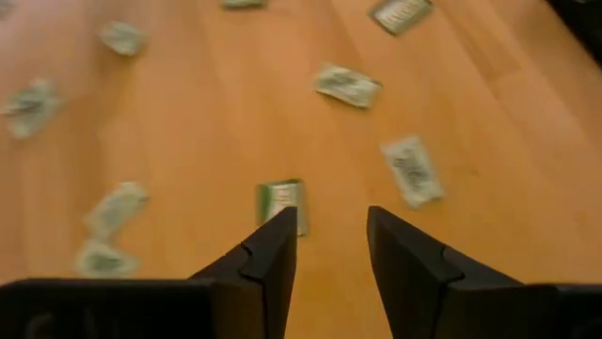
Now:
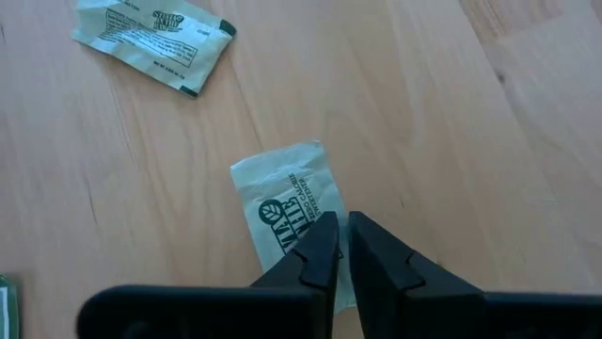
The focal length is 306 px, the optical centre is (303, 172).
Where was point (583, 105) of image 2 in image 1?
[518, 127]
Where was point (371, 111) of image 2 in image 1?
[438, 132]
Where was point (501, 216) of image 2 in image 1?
[491, 165]
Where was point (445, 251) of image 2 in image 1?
[470, 177]
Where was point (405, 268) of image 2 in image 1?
on the gripper
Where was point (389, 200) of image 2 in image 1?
[448, 161]
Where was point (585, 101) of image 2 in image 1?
[519, 125]
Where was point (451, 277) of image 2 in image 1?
on the gripper
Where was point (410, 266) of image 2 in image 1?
on the gripper
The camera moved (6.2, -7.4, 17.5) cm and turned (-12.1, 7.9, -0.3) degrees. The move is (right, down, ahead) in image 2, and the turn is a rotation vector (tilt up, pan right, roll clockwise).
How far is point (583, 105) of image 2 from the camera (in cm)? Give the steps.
Same point in image 1: (518, 127)
Lens distortion: small
Corrected for the turn = (518, 127) rotated by (12.1, -7.9, 0.3) degrees = (470, 66)
Shift in x = 470 - 583 = -113 px
Pixels from centre = 470 - 303 = 167 px
Depth = (focal length · move right - pixels from centre · move ahead) / shift = (306 · 6.2 - 167 · 17.5) / (-113) = (1897.2 - 2922.5) / (-113) = -1025.3 / (-113) = 9.1 cm
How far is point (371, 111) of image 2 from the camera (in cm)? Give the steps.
Same point in image 1: (438, 132)
Lens distortion: small
Corrected for the turn = (438, 132) rotated by (12.1, -7.9, 0.3) degrees = (396, 68)
Shift in y = 68 - 111 = -43 px
Pixels from centre = 68 - 172 = -104 px
Depth = (focal length · move down - pixels from centre · move ahead) / shift = (306 · (-7.4) - (-104) · 17.5) / (-43) = (-2264.4 - (-1820)) / (-43) = -444.4 / (-43) = 10.3 cm
